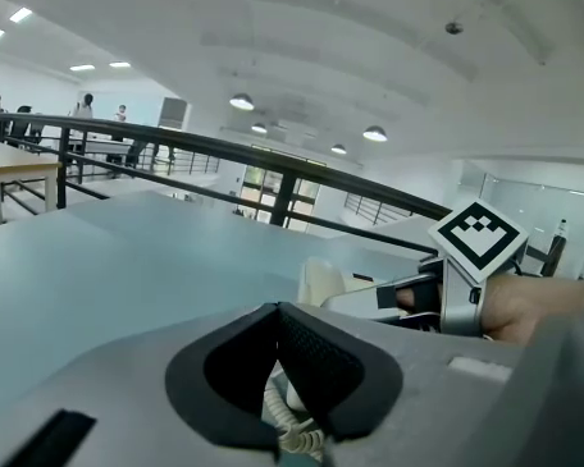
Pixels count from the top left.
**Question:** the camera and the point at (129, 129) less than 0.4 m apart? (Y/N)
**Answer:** N.

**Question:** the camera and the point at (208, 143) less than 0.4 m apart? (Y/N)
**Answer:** N.

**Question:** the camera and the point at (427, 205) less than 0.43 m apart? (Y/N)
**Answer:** N.

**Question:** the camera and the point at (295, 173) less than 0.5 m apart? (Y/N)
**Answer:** N.

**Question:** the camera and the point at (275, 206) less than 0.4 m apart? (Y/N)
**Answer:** N.

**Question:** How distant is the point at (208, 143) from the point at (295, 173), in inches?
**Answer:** 15 in.

